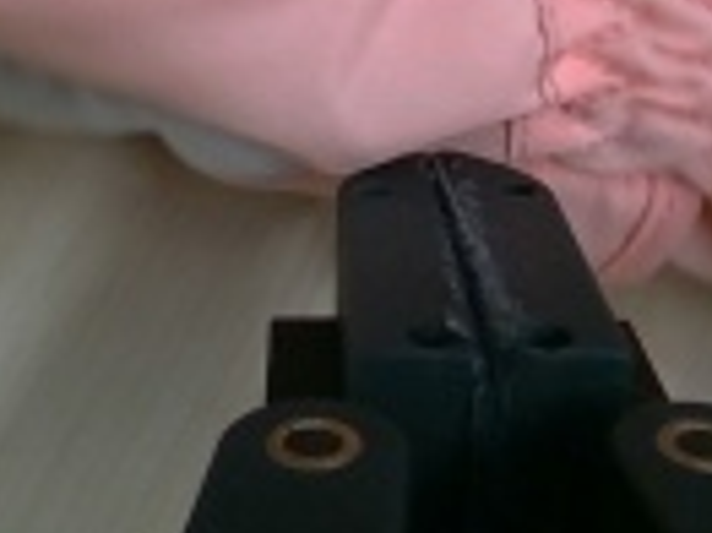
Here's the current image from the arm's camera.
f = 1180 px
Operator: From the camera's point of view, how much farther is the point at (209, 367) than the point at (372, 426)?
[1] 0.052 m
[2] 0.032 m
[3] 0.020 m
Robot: 1
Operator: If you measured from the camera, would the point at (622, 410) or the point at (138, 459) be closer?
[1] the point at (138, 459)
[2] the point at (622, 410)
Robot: 2
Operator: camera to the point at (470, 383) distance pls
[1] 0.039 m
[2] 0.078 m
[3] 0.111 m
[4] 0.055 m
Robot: 2
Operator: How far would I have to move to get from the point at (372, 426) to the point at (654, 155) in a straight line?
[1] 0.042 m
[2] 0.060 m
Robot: 1
